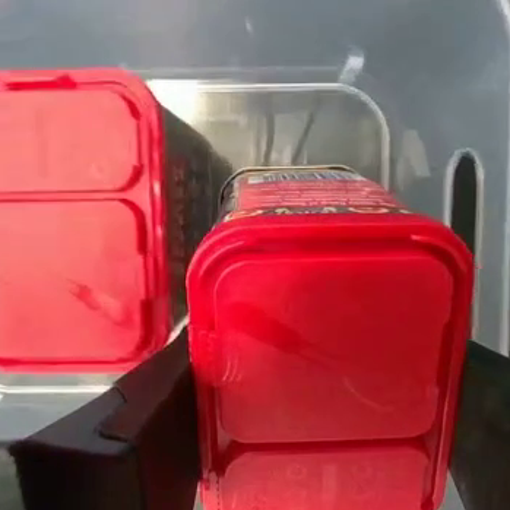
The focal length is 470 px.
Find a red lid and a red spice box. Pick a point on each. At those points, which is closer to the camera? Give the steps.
Red lid: pixel (51, 139), depth ≈ 9.7 cm
Red spice box: pixel (330, 276), depth ≈ 7.7 cm
Comparison: 7.7 < 9.7
Answer: red spice box
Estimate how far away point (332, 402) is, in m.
0.08
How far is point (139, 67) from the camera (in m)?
0.18
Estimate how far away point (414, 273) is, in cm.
7.7
